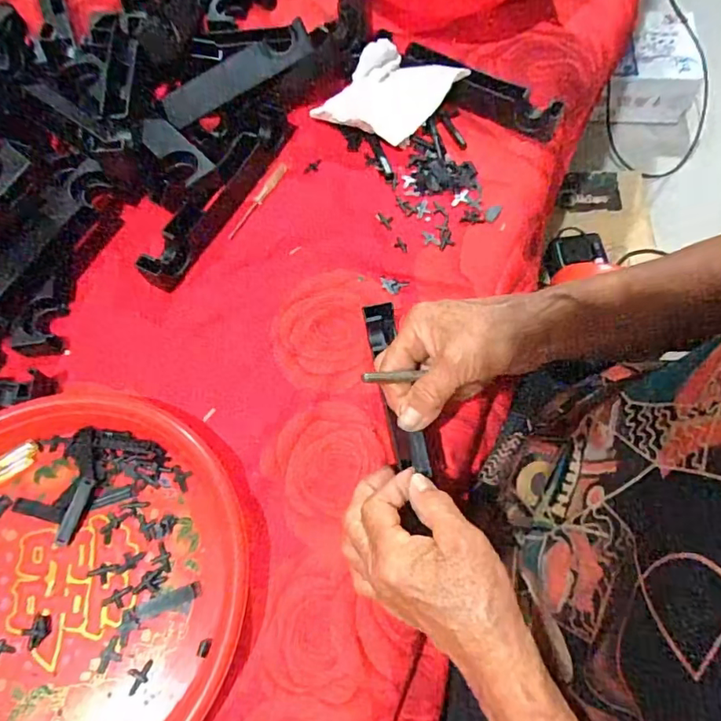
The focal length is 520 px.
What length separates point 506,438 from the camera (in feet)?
1.45

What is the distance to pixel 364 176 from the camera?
1.584 feet

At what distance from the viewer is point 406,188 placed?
0.47 meters

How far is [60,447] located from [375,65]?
0.42 meters

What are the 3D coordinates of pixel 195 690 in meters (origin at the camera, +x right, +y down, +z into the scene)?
(-0.099, 0.198, 0.313)

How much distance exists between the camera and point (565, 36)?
1.814ft

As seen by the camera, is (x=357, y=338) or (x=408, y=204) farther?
(x=408, y=204)

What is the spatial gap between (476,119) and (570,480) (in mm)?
355

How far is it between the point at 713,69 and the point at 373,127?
100.9 cm

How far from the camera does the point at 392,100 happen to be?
1.587ft

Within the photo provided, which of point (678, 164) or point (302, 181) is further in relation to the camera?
point (678, 164)

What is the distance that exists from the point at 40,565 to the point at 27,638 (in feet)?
0.14

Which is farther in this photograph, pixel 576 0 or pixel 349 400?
pixel 576 0

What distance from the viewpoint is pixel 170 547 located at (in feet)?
1.16

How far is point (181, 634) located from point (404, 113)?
18.04 inches

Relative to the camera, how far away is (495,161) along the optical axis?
485 millimetres

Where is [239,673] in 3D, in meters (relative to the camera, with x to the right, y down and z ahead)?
(-0.075, 0.193, 0.321)

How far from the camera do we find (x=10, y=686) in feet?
1.05

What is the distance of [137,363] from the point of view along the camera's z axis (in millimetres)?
418

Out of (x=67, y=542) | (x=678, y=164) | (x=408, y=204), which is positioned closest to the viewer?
(x=67, y=542)

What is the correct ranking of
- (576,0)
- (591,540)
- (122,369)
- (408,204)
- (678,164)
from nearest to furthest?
(591,540), (122,369), (408,204), (576,0), (678,164)

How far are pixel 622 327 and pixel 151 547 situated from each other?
0.34 metres

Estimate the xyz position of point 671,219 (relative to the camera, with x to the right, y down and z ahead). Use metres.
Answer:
(0.679, -0.307, 1.136)
